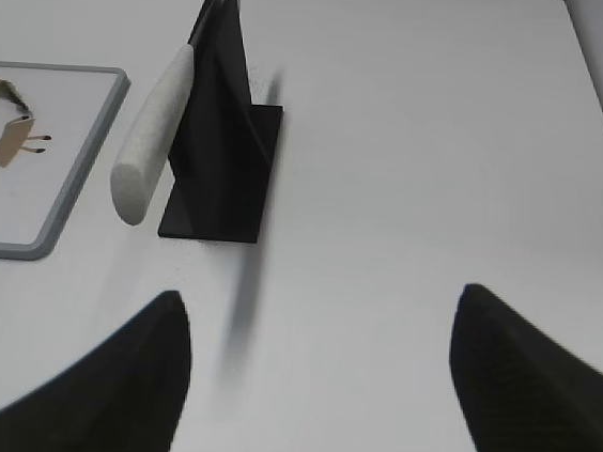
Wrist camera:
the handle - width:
0.023 m
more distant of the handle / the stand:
The stand
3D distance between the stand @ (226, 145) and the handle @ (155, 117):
0.122 m
